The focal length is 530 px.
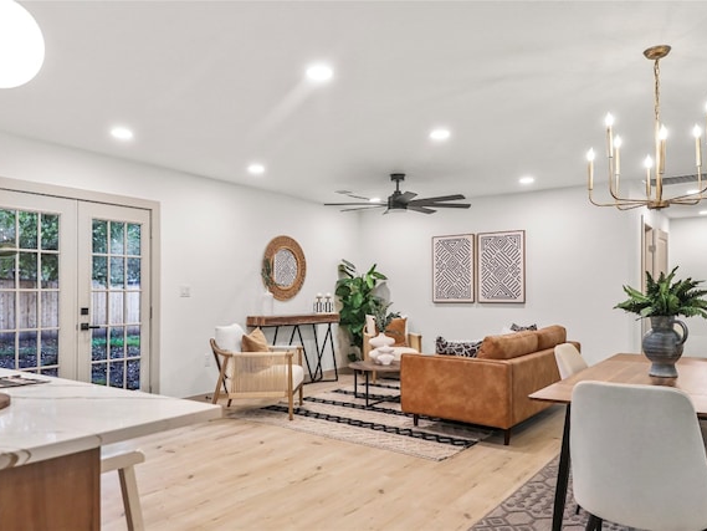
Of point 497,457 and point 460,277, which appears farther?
point 460,277

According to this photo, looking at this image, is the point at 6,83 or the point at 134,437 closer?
the point at 134,437

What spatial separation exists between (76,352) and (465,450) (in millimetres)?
3289

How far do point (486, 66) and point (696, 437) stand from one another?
2.04m

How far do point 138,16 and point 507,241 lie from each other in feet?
17.3

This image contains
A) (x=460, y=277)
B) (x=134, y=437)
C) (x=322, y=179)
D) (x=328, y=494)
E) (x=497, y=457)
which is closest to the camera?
(x=134, y=437)

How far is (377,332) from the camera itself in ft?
23.0

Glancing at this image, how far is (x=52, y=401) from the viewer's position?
1519 mm

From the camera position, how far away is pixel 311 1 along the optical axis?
2.24 m

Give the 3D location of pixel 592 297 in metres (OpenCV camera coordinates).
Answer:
(2.72, 0.37, 6.13)

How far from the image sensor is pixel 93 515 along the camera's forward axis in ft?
4.06

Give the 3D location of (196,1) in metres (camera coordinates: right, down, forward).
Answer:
(-0.66, -1.11, 2.24)

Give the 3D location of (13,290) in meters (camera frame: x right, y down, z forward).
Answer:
(-2.67, 0.19, 4.13)

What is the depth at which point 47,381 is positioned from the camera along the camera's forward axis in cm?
190

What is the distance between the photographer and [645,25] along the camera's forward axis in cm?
246

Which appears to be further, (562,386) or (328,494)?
(328,494)

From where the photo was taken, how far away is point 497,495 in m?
3.07

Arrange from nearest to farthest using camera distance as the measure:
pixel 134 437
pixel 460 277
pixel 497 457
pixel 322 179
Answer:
pixel 134 437, pixel 497 457, pixel 322 179, pixel 460 277

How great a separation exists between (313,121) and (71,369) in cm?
291

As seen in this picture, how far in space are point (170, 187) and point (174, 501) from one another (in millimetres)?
3312

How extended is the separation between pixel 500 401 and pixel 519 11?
2701 mm

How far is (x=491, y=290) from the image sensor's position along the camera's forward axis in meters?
6.80

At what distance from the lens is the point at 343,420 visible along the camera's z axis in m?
4.71
